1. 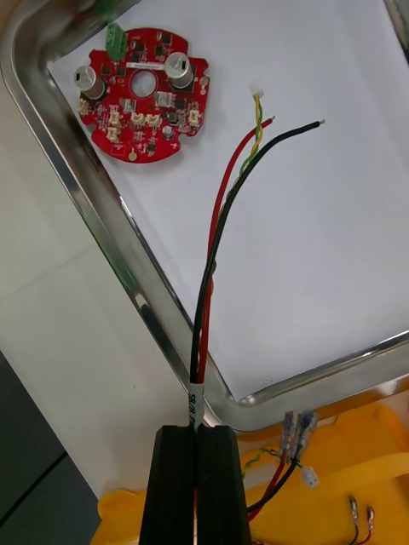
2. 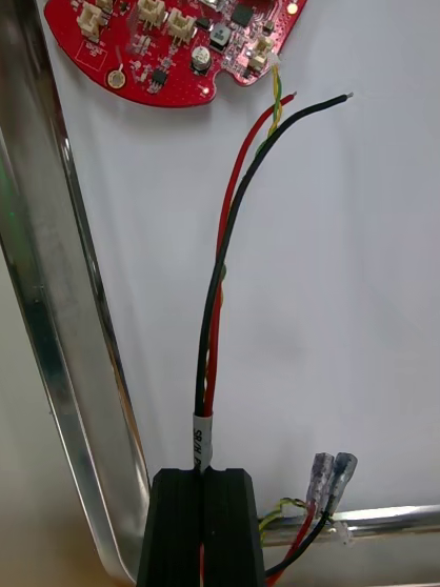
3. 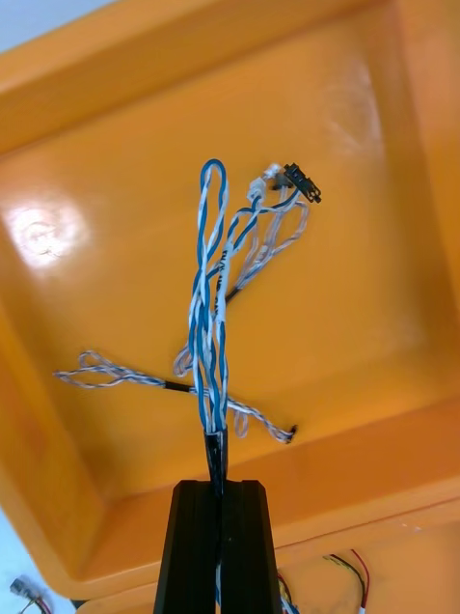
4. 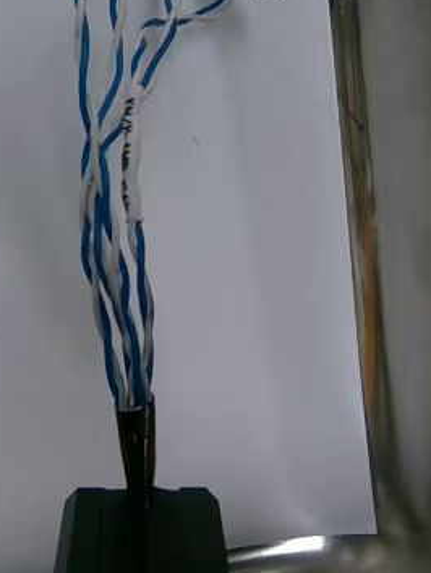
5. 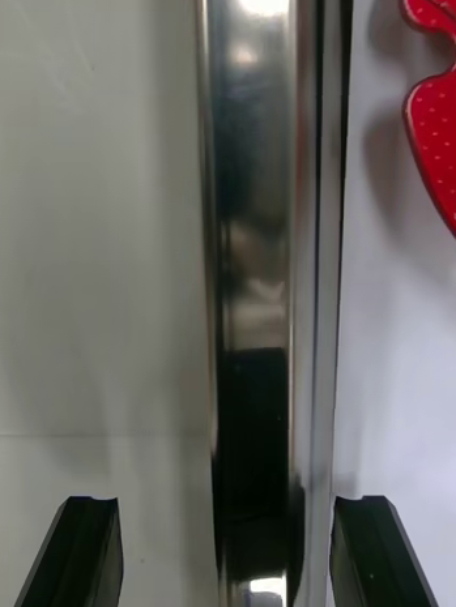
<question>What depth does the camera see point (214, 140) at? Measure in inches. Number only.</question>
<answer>2.4</answer>
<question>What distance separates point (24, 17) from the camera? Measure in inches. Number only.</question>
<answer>3.2</answer>
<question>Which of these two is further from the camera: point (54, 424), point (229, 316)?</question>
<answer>point (54, 424)</answer>
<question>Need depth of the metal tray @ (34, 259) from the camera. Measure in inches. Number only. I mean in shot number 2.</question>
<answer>5.8</answer>
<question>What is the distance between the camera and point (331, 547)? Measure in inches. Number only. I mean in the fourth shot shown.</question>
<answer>7.5</answer>
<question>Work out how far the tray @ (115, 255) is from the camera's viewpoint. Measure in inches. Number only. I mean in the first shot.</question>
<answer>9.4</answer>
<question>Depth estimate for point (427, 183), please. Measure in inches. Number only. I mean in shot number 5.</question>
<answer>3.0</answer>
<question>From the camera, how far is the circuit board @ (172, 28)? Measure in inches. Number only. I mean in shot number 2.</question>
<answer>5.2</answer>
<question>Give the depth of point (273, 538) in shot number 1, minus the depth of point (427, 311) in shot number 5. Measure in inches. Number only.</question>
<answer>8.4</answer>
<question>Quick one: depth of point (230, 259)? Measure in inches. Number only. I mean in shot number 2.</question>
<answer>6.8</answer>
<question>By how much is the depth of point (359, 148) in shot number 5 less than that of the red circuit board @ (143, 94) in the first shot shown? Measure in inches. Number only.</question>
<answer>5.7</answer>
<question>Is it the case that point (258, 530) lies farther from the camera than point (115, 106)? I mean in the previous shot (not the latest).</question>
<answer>Yep.</answer>
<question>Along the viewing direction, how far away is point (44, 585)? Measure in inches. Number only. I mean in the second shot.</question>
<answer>9.4</answer>
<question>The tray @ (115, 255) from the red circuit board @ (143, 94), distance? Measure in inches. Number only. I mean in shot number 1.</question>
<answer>4.5</answer>
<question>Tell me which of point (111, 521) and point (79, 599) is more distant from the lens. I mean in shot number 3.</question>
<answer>point (111, 521)</answer>
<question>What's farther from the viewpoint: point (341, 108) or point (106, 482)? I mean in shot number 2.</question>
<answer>point (106, 482)</answer>
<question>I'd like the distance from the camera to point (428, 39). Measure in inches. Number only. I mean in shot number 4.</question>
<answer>4.7</answer>
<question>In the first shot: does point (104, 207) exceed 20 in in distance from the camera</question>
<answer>Nope.</answer>
